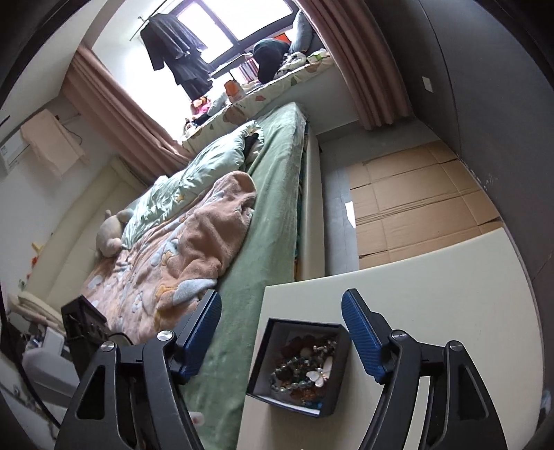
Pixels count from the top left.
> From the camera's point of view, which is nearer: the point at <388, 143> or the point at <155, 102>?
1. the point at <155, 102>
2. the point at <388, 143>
2
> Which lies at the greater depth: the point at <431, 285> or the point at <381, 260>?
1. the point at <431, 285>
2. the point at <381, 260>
2
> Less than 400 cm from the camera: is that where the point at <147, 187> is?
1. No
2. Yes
2
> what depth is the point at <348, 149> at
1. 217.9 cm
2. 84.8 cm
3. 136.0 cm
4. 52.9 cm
3
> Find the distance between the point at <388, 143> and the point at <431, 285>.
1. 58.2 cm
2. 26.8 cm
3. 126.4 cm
3
